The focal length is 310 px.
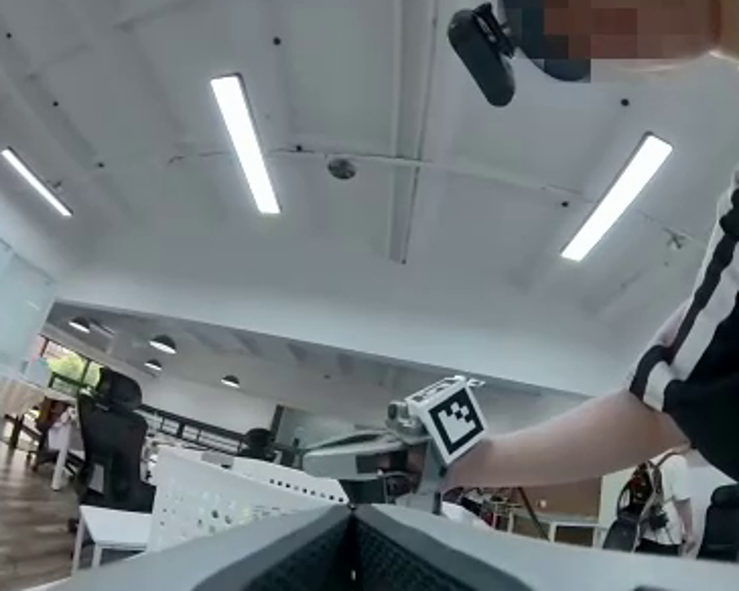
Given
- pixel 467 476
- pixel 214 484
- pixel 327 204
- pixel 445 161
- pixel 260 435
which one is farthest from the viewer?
pixel 327 204

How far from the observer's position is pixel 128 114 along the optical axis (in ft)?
8.677

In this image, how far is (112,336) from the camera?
5.372 meters

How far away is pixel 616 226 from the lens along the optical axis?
2.526m

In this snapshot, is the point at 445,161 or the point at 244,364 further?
the point at 244,364

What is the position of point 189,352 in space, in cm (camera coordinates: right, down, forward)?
(-363.1, 104.5, 552.9)

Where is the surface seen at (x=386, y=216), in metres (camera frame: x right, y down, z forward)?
(0.189, -0.868, 3.383)

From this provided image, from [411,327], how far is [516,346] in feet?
4.011

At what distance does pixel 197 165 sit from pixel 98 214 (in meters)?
2.622

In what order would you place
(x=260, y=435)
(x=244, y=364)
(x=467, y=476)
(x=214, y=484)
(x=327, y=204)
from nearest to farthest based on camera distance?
1. (x=214, y=484)
2. (x=467, y=476)
3. (x=260, y=435)
4. (x=327, y=204)
5. (x=244, y=364)

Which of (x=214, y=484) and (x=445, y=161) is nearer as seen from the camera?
(x=214, y=484)

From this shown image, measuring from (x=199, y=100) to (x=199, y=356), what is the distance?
15.099ft

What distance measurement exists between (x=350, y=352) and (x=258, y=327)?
3.625 feet

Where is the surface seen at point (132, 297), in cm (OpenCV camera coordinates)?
(-326.9, -9.7, 362.7)

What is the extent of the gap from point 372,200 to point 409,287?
107.7 cm

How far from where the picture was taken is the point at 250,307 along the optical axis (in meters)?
3.519

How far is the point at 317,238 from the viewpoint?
389.3 centimetres

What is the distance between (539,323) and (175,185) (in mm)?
4740

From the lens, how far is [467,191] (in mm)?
2823

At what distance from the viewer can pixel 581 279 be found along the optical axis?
3.210 m

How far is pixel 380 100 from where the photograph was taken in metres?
2.394

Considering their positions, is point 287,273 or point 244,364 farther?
point 244,364

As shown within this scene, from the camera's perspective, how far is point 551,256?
3.109m
